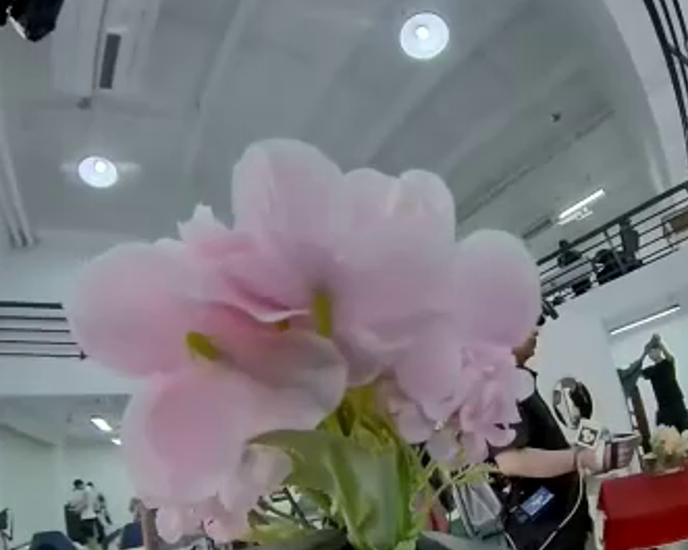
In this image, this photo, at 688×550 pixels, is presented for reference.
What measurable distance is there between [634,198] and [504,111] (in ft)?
14.705

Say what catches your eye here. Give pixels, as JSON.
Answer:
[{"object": "blooms", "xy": [310, 320]}]

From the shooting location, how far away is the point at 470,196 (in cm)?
653.0

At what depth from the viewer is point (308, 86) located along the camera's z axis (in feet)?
14.805

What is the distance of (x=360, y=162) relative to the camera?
5748mm

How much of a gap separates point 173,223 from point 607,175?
872.8 cm

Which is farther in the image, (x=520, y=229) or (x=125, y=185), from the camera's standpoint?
(x=520, y=229)

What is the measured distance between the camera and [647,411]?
9.301 ft

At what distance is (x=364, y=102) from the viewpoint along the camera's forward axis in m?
4.828

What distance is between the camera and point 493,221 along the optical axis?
23.133 feet

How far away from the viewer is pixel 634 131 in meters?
4.721

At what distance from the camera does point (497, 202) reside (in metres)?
6.593

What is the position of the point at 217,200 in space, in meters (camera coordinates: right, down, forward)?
(-2.284, -1.420, 5.806)

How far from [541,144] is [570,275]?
263.9 centimetres

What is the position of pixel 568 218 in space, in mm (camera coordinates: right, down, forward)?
(5182, -1630, 6592)

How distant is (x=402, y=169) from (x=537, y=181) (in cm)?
290.3
